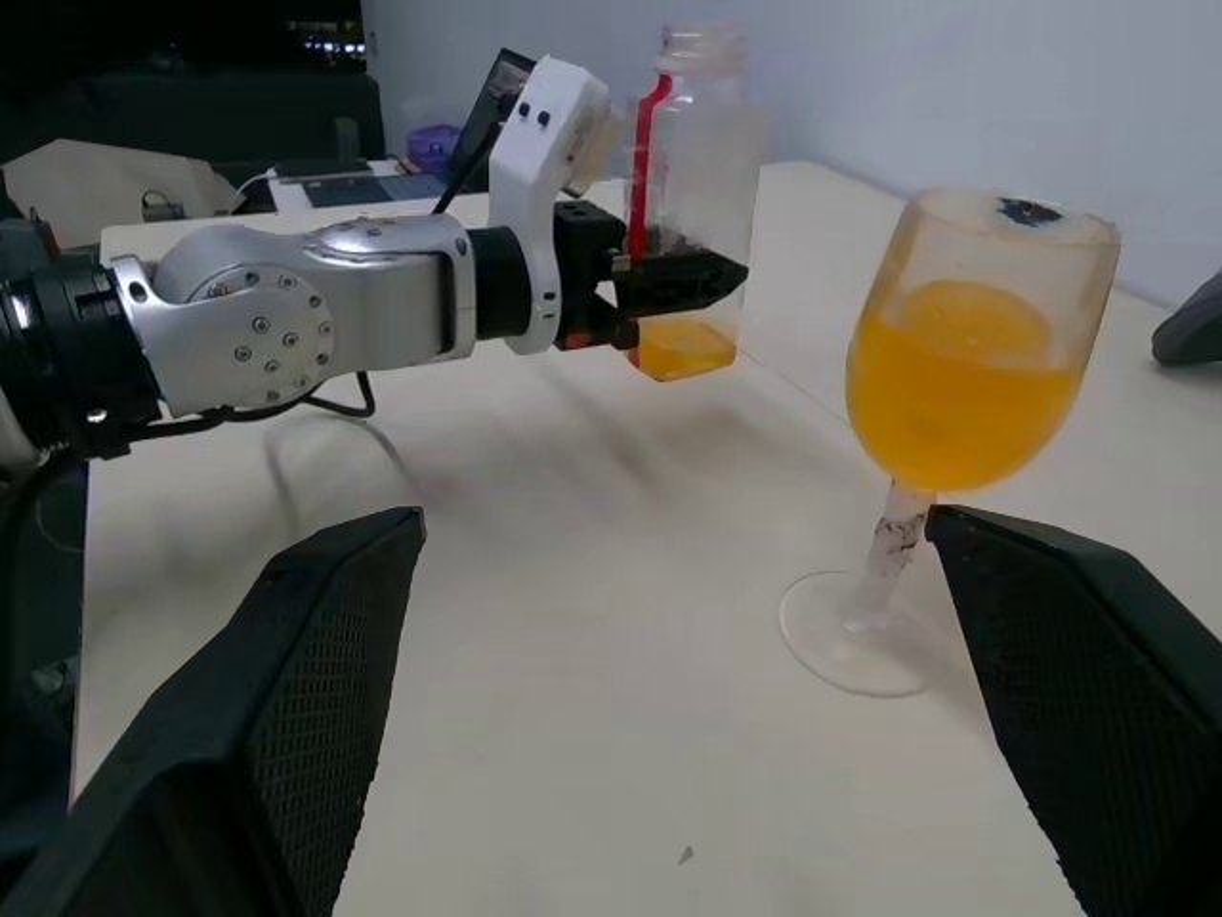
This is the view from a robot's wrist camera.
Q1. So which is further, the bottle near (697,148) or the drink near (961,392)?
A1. the bottle

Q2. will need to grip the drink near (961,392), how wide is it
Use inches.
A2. about 2.8 inches

